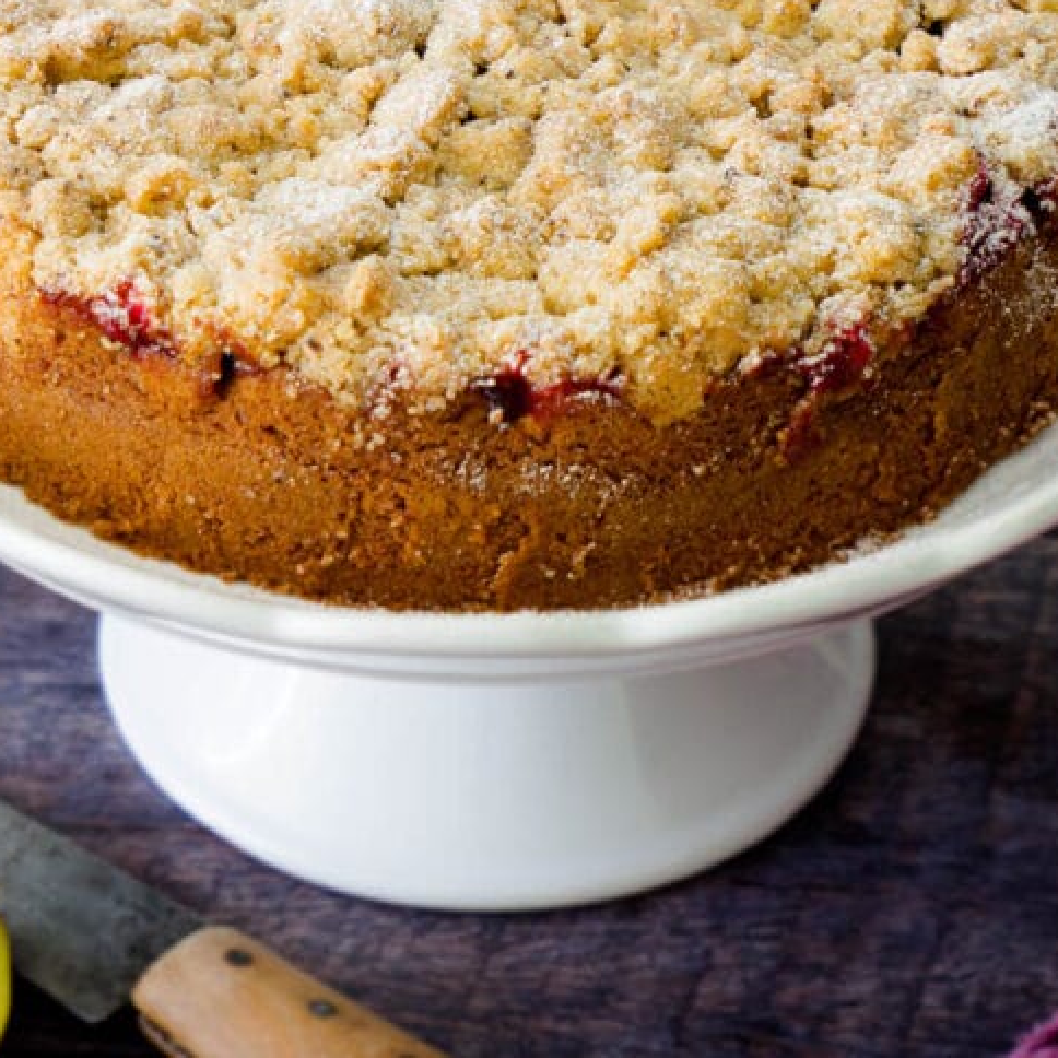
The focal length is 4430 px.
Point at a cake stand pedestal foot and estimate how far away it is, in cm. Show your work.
Location: (490, 763)
Edge pixels: (134, 750), (831, 763)
Span in pixels = sqrt((831 - 134)^2 + (763 - 750)^2) = 697 px
Physical span: about 12.6 cm
Distance = focal length * physical span / span in pixels = 4430 * 12.6 / 697 = 80.1 cm
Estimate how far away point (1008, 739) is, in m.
0.82
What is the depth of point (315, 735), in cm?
80.4
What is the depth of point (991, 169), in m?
0.73
